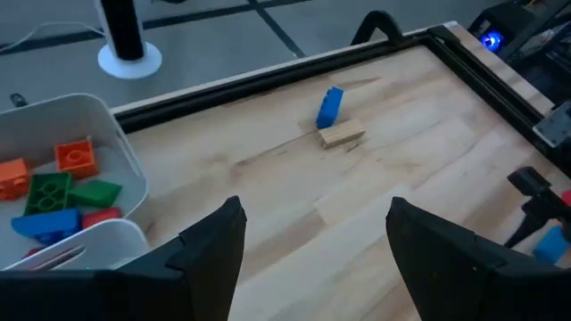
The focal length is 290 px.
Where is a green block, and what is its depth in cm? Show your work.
Position in the image: (94, 194)
Edge pixels: (93, 206), (97, 180)
Size in the image = √((97 − 93)² + (206 − 180)²) = 26 px
Real size ≈ 2.8 cm
Distance from the camera = focal length × real size / size in the image = 290 × 2.8 / 26 = 31.2 cm
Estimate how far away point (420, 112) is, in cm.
51.8
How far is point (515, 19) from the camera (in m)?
1.818
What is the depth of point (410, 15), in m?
2.454
